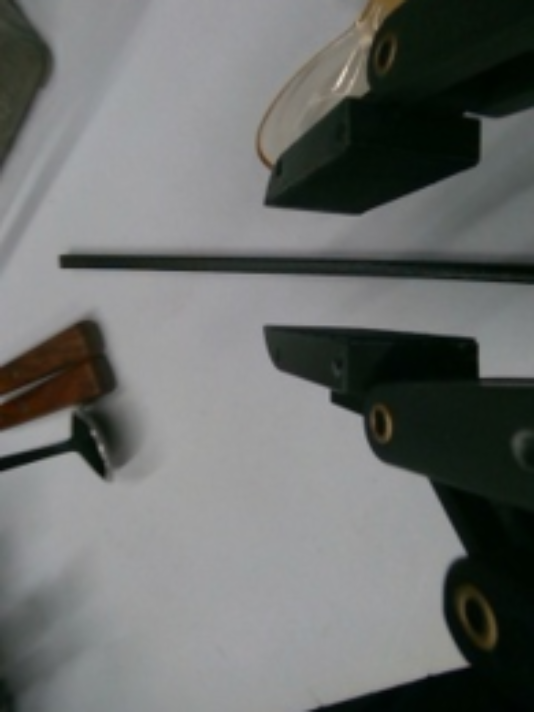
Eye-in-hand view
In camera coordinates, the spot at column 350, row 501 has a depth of 6.4 inches.
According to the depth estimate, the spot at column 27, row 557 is 11.3 inches from the camera.
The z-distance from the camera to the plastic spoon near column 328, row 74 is 5.2 inches.
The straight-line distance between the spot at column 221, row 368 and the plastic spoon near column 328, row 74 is 4.0 inches.
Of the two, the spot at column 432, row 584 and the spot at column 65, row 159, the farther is the spot at column 65, row 159.
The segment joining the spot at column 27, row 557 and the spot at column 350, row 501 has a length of 8.6 inches.
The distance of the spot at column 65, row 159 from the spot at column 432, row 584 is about 8.2 inches.
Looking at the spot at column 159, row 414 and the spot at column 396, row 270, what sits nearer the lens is the spot at column 396, row 270.
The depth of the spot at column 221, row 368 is 7.0 inches.
